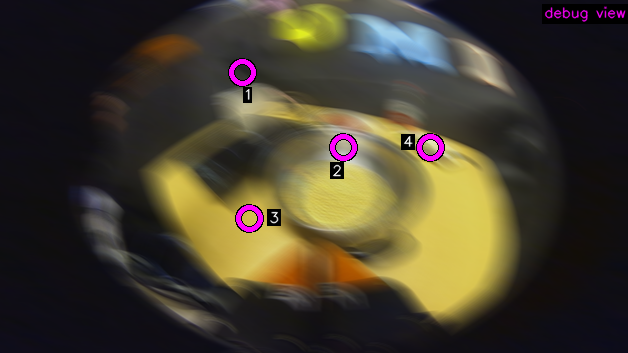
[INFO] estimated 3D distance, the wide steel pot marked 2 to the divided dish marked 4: 32.0 cm
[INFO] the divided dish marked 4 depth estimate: 40.5 cm
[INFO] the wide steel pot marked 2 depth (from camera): 34.5 cm
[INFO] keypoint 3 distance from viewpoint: 26.1 cm
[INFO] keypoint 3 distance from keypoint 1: 101.4 cm
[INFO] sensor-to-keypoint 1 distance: 68.8 cm
